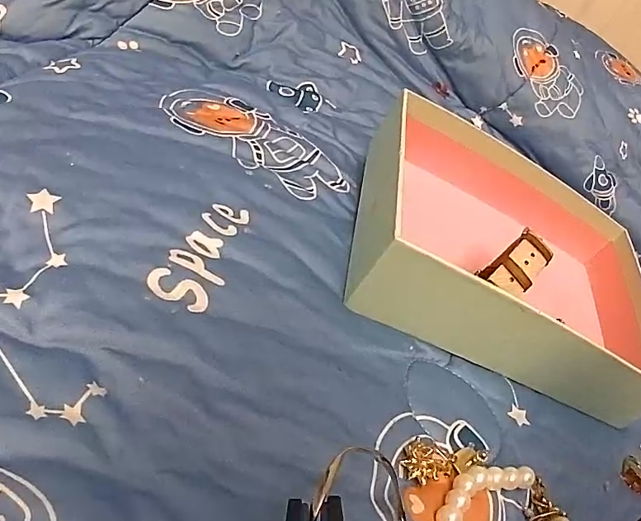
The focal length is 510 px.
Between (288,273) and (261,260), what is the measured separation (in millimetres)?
13

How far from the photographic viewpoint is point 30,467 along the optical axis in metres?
0.105

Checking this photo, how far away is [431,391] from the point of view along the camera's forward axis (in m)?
0.208

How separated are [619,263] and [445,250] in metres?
0.150

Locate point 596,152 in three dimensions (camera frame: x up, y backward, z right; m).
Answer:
(0.138, -0.506, 0.305)

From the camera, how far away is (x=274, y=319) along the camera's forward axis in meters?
0.190

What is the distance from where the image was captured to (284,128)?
32.3 centimetres

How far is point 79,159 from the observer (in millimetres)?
209

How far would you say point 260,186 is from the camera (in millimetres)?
256

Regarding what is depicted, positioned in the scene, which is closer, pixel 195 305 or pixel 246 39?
pixel 195 305

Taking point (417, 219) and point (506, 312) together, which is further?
point (417, 219)

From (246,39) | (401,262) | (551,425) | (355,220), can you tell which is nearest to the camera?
(401,262)

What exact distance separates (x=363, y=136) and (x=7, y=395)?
313mm

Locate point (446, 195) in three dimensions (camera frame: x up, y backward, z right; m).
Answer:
(0.046, -0.332, 0.084)

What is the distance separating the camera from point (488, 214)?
0.343 metres

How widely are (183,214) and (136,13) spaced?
0.742 ft

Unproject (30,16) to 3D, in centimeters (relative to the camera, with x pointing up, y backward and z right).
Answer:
(18.5, -28.6, -19.7)

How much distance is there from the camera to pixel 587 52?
556 millimetres

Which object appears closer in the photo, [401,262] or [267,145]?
[401,262]

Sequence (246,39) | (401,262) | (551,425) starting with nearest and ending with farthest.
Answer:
1. (401,262)
2. (551,425)
3. (246,39)

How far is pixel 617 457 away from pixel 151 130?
1.021 ft

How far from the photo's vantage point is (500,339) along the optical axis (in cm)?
22.5

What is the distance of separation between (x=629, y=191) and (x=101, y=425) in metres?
0.598
